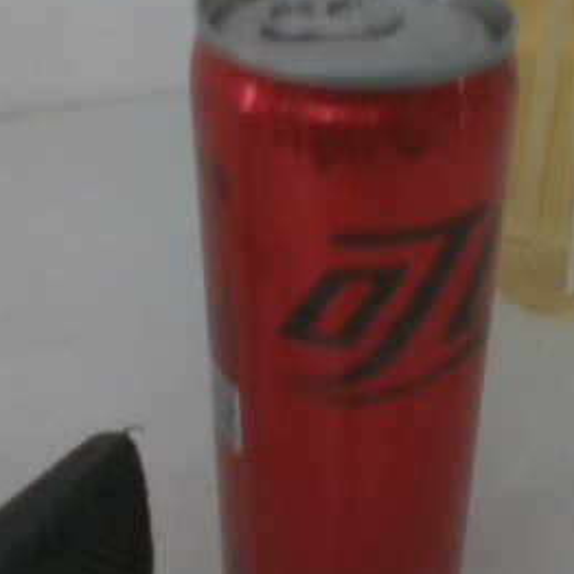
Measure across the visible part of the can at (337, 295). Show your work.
True span ≈ 5.2 cm
Edge pixels: (207, 295), (491, 295)
Span in pixels = 491 - 207 = 284 px
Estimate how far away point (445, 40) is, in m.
0.16
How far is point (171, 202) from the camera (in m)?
0.40
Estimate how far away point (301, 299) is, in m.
0.16
